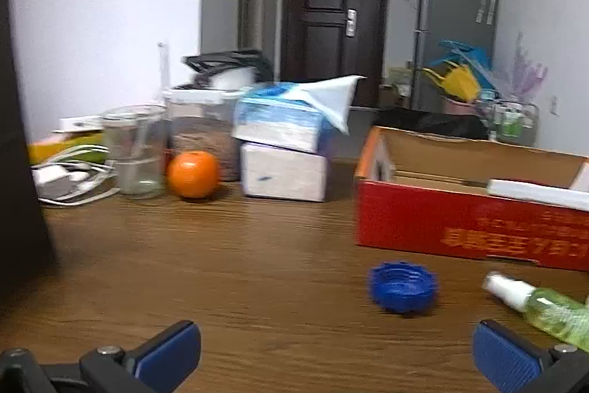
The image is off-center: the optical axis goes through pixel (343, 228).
Give me the signed offset of the blue jar lid from the camera along each of the axes x right, y up, z forward, in cm.
=> (5.5, -5.6, 35.1)
Write the position of the green spray bottle relative to the camera as x, y, z, in cm, using the axes x right, y up, z forward.
=> (17.7, -7.5, 29.2)
